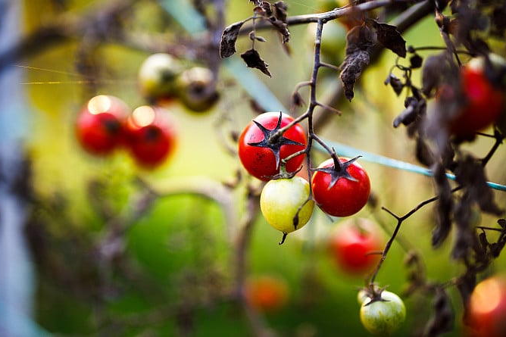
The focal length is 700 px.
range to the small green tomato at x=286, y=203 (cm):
27.6
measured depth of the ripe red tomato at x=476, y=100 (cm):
24.7
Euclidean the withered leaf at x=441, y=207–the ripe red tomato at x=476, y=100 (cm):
4.1
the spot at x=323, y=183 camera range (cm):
28.6
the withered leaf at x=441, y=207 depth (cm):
25.7
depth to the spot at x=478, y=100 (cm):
24.7
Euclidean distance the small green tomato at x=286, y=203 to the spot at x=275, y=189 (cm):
0.8
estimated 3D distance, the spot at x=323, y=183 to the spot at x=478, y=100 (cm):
7.1
